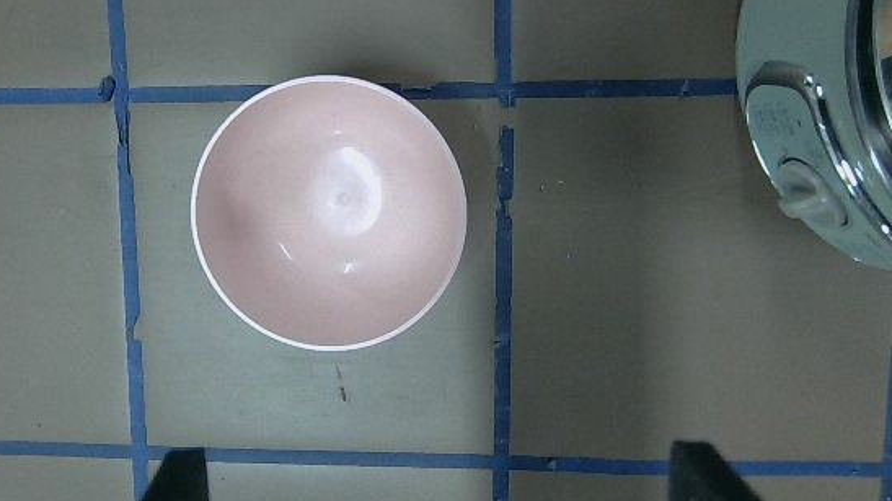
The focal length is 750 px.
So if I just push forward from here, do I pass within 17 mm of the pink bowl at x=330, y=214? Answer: Nope
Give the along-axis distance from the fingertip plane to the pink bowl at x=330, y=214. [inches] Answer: About 12.2 in
